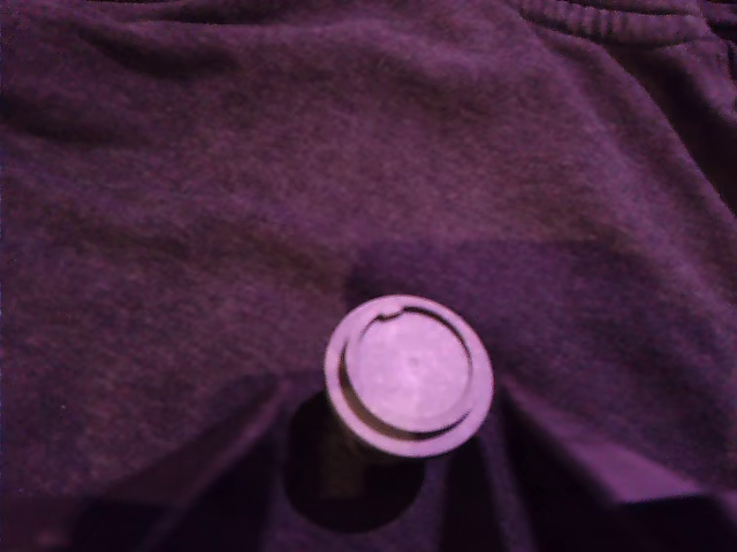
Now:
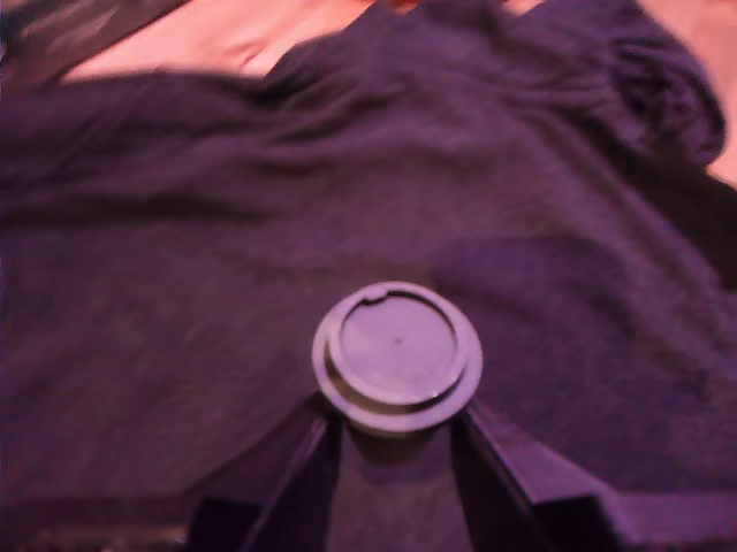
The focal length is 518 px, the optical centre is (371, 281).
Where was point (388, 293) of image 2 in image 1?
moved
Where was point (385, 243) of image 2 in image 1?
[299, 208]
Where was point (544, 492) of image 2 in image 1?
on the gripper
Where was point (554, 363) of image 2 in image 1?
hidden
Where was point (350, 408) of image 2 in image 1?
moved
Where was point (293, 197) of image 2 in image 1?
[159, 109]
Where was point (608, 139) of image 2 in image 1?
[685, 98]
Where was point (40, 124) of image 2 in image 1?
out of view
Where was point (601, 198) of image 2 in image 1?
[662, 189]
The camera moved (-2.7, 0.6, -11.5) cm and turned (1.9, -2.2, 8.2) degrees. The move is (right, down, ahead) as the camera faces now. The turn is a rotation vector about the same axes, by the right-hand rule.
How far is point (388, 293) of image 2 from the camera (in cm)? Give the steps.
Match in image 1: it moved, so can't triangulate
Depth by eye ≈ 11.6 cm
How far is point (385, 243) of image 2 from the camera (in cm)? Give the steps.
Match in image 1: (299, 208)
Lens distortion: small
With the camera's turn undone = (299, 208) rotated by (-1.9, 2.2, -8.2) degrees = (311, 235)
Shift in x = 311 - 385 = -74 px
Pixels from centre = 311 - 371 = -60 px
Depth = (focal length · move right - pixels from centre · move ahead) / shift = (518 · (-2.7) - (-60) · (-11.5)) / (-74) = (-1398.6 - 690) / (-74) = -2088.6 / (-74) = 28.2 cm
